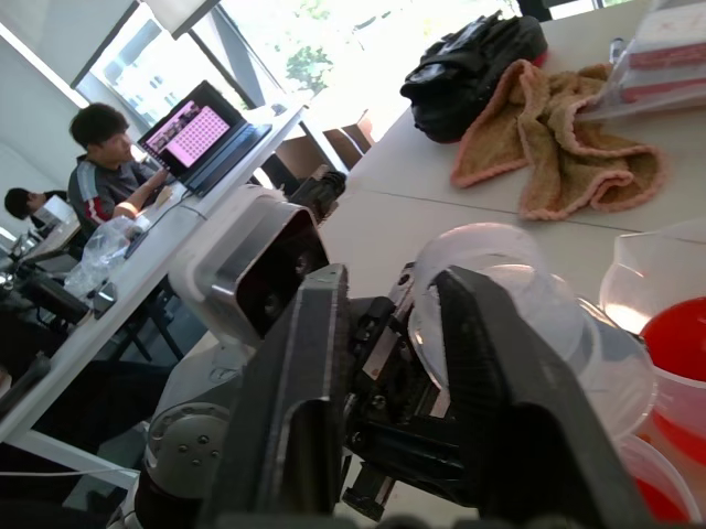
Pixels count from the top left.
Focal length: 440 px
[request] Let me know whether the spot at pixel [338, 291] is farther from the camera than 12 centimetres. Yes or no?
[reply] No
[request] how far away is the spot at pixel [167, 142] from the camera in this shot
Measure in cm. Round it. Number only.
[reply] 156
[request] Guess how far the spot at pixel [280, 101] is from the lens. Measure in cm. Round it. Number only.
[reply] 156
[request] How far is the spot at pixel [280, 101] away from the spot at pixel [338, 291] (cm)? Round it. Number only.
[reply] 161
